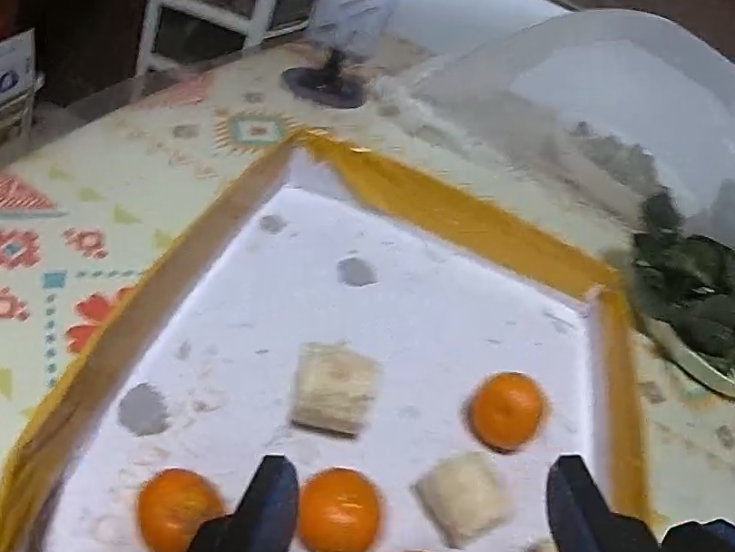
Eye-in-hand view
**Question:** Across, is the pale peeled chunk at (466, 499) bigger than 0.6 inches? (yes/no)
**Answer:** yes

**Question:** What's the distance from my viewpoint to the pale peeled chunk at (466, 499) in inches? A rough figure will do. Don't use digits.
**Answer:** eight inches

